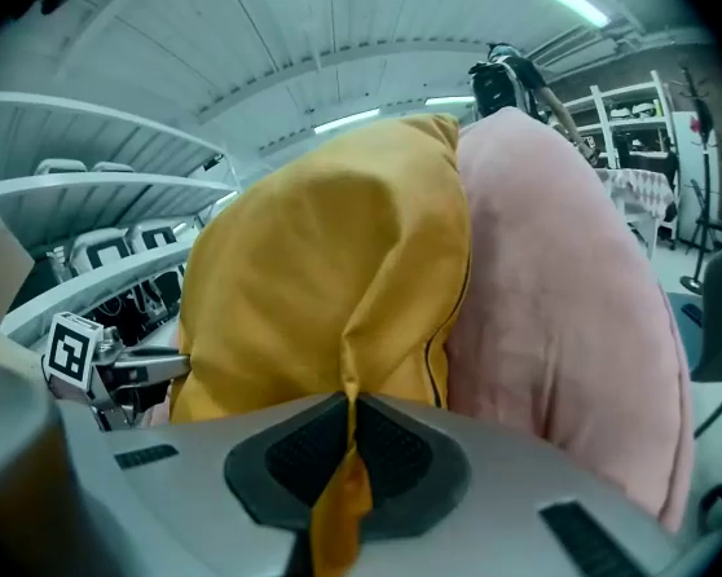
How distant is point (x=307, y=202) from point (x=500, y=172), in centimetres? 14.7 cm
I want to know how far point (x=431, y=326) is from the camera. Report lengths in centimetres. 11.5 cm
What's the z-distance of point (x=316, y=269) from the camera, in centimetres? 12.8 cm
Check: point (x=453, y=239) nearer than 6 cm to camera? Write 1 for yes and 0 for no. 0
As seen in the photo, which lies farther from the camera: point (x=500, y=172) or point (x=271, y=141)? Point (x=271, y=141)
